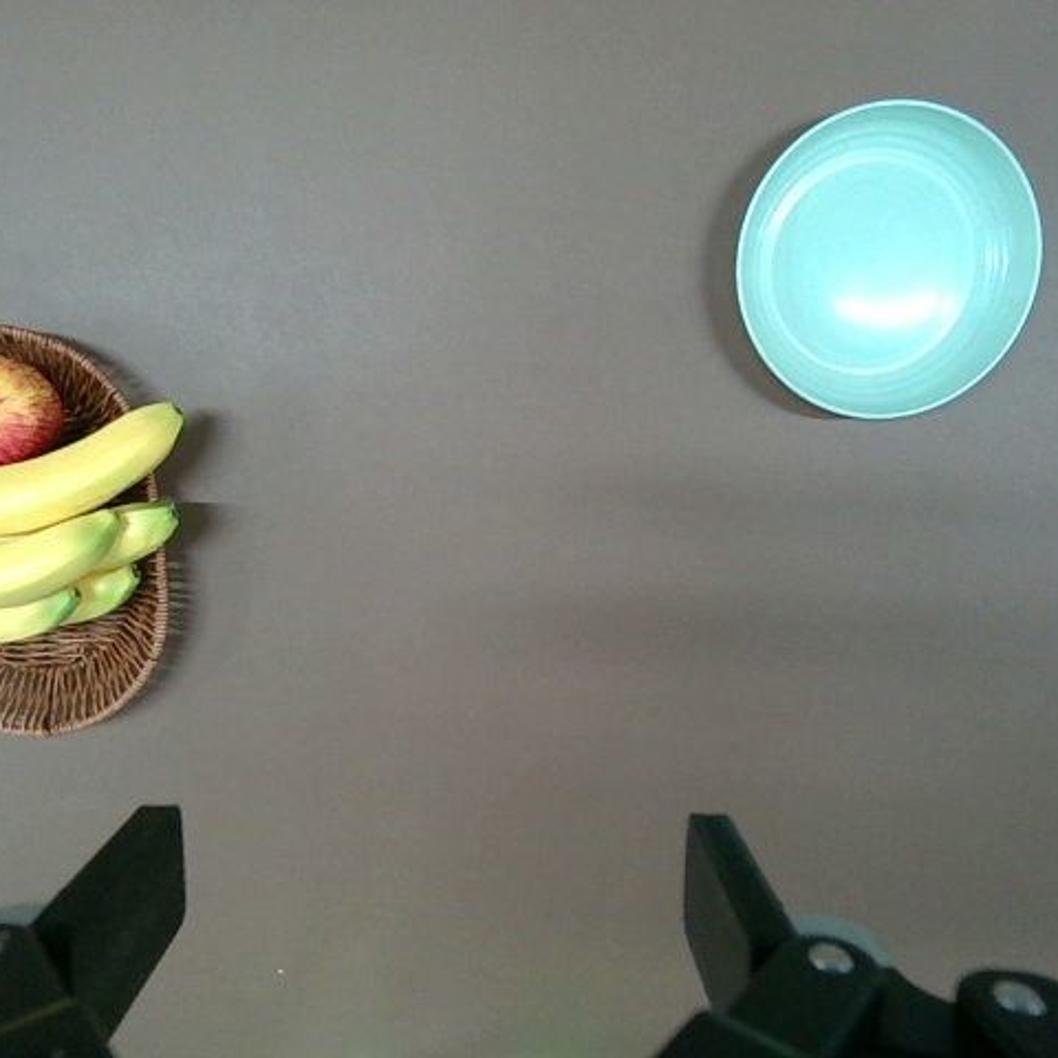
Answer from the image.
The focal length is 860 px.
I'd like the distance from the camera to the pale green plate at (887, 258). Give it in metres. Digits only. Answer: 0.566
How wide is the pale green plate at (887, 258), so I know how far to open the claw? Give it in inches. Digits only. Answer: 7.9
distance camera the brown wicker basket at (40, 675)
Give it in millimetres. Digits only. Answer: 603
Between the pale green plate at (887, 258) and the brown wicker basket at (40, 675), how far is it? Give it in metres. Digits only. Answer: 0.650
